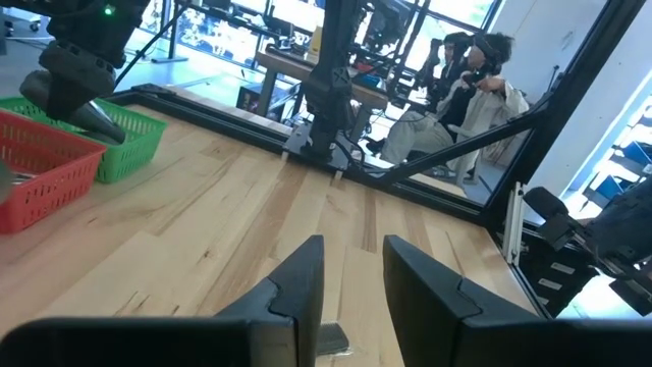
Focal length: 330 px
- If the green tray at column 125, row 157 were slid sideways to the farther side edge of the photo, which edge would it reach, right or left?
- right
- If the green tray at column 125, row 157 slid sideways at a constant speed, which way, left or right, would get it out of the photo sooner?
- left
